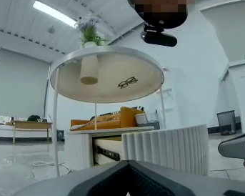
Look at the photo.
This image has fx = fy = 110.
Seen from the camera, the spot at <39, 175> lies at a depth of 0.37 metres.
In camera coordinates, the spot at <186, 24> has a depth of 1.85 metres.
Depth-wise, of the spot at <47, 113> and the spot at <95, 99>, the nearer is the spot at <95, 99>.
Looking at the spot at <209, 61> and the spot at <105, 111>, the one further back is the spot at <105, 111>.
The range from the camera to the spot at <47, 101> is 3.06 metres.
In the real scene, the spot at <209, 61> and the spot at <47, 101> are separated by 4.22 metres, point to point.
